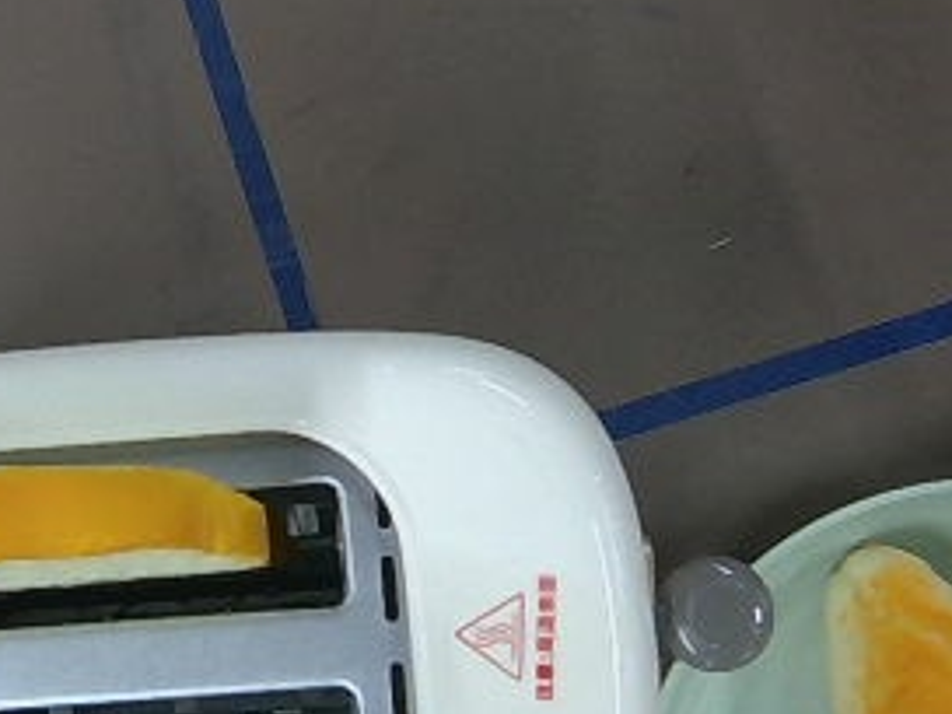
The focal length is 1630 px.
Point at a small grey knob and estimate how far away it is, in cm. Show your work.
Pixel: (719, 617)
Edges: (715, 558), (715, 670)
Size in pixels = 670 - 558 = 112 px
Physical size ≈ 2.4 cm
Distance from the camera = focal length × physical size / size in pixels = 1630 × 2.4 / 112 = 34.9 cm
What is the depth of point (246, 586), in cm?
34.0
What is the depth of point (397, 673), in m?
0.334
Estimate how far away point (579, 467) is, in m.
0.328
